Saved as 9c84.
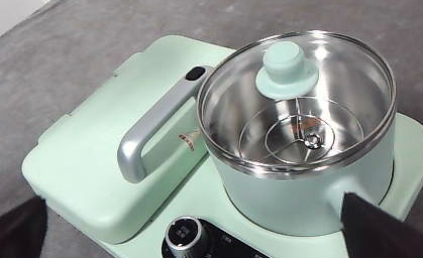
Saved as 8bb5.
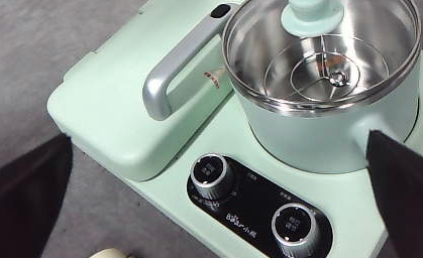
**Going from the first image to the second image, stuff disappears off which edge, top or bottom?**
top

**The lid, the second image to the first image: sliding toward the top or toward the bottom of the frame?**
toward the bottom

